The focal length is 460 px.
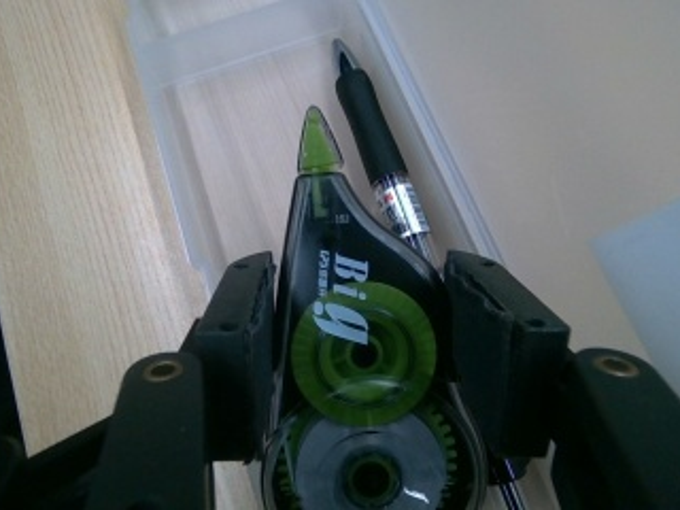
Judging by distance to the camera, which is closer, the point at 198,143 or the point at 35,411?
the point at 35,411

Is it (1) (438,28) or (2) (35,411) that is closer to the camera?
(2) (35,411)

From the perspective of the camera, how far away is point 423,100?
0.504 ft

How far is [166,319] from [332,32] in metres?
0.113

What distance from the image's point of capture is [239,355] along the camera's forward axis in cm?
6.9

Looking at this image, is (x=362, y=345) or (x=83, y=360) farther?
(x=83, y=360)

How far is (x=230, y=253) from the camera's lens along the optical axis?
0.461 feet

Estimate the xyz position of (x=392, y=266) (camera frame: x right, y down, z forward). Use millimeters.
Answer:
(10, 2, 90)

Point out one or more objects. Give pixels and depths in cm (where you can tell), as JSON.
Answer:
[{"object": "clear plastic tray", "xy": [179, 160]}, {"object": "black pen", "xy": [377, 160], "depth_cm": 13.8}]

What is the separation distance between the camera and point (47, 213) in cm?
14.5

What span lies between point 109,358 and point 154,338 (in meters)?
0.014

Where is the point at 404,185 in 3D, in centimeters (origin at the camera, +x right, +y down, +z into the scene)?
(1.9, -2.0, 13.6)

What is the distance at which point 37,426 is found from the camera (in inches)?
4.99

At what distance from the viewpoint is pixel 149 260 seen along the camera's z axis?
14.0 cm

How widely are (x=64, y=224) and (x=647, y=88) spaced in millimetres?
195

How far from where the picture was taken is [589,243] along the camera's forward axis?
14.1 cm

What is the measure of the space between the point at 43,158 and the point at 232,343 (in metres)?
0.126

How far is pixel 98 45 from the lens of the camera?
0.535ft
